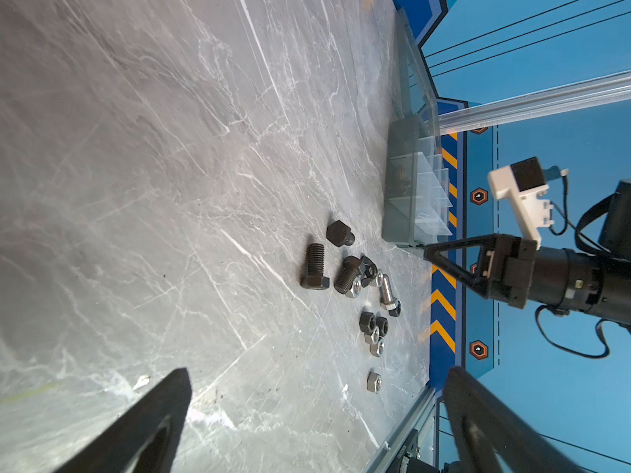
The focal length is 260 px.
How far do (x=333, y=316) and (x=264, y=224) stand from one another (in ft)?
0.471

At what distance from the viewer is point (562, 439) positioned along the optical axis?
599mm

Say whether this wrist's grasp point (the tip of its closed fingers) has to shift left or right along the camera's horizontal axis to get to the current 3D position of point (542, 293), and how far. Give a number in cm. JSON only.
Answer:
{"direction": "right", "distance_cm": 23.0}

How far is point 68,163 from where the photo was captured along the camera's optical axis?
0.119m

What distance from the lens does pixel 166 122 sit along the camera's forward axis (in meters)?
0.152

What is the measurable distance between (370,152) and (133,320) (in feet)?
1.104

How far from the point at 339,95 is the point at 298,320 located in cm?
24.1

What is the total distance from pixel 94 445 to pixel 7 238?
0.303 ft

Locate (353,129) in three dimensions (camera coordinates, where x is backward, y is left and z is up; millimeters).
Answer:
(-336, -48, 128)

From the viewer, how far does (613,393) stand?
0.566 m

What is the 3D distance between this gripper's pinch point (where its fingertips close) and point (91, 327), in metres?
0.111

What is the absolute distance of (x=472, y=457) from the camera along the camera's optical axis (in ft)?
0.277

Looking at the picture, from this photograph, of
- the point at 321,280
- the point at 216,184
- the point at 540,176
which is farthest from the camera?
the point at 540,176

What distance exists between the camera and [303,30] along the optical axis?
252mm

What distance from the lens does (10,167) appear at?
105 mm

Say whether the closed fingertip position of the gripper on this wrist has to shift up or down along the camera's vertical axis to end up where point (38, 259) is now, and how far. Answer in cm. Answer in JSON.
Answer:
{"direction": "up", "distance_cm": 4.0}

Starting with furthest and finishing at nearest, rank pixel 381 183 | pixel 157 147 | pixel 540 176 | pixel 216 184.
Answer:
pixel 381 183 > pixel 540 176 > pixel 216 184 > pixel 157 147

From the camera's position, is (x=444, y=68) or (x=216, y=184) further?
(x=444, y=68)

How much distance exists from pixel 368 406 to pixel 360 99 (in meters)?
0.406

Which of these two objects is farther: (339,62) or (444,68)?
(444,68)

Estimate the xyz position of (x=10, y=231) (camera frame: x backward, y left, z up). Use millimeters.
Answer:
(-105, 119, 2)

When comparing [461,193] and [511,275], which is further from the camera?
[461,193]

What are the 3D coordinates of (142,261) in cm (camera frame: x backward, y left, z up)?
(-14.3, 9.2, -1.3)

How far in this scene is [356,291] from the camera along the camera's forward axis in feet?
1.067

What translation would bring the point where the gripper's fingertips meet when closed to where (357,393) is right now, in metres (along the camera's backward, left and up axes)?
(-0.260, -0.055, -0.148)

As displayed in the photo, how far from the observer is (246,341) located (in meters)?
0.201

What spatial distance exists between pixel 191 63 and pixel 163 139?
0.051 metres
